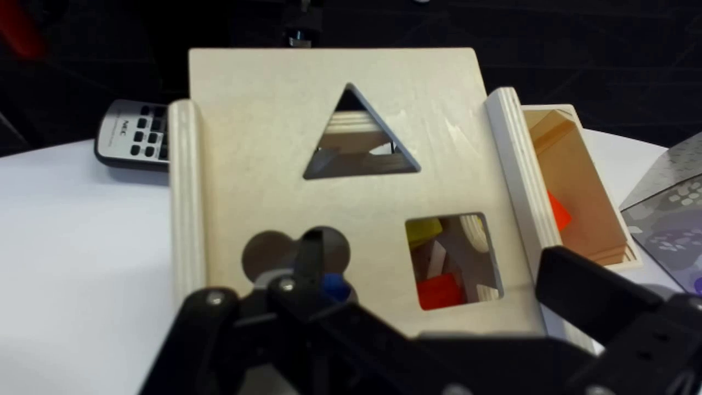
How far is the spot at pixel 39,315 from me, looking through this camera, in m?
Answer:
0.235
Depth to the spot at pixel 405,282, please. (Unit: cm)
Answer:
15.2
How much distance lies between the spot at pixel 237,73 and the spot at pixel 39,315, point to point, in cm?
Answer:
19.7
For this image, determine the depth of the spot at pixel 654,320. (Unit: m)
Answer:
0.095
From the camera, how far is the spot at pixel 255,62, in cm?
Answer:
16.0
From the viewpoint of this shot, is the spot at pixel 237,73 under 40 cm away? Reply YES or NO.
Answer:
YES
